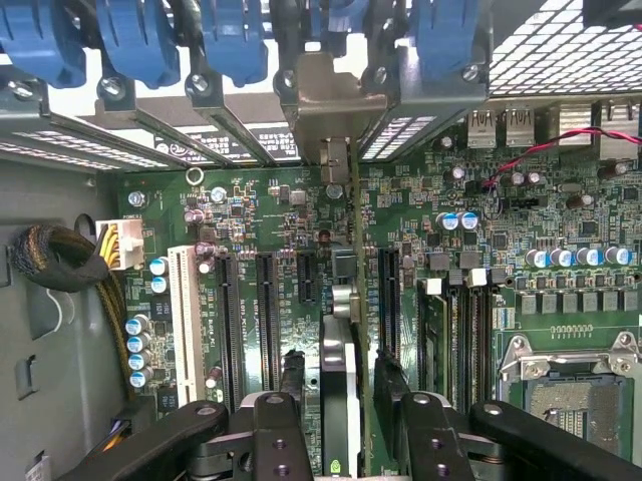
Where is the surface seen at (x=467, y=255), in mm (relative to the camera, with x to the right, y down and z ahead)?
(74, 5, 198)

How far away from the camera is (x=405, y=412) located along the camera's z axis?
0.10m

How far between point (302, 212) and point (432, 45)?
0.13 metres

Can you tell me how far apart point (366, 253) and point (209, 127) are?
4.20 inches

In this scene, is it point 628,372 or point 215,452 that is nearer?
point 215,452

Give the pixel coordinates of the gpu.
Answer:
(341, 332)

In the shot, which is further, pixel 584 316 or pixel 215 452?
pixel 584 316

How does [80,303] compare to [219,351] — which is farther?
[219,351]

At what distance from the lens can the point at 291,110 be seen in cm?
9.5

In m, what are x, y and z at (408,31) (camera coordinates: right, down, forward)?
(0.019, -0.045, 0.083)

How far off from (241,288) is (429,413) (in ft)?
0.41

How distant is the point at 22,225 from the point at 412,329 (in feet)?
0.58

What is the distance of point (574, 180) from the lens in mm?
198

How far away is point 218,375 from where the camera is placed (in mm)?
201

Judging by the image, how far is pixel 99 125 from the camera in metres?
0.11

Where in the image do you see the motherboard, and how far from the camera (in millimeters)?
(262,214), 200 millimeters

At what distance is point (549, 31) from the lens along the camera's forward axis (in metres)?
0.10

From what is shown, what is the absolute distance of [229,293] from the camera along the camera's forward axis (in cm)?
20.0

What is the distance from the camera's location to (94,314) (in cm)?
18.9
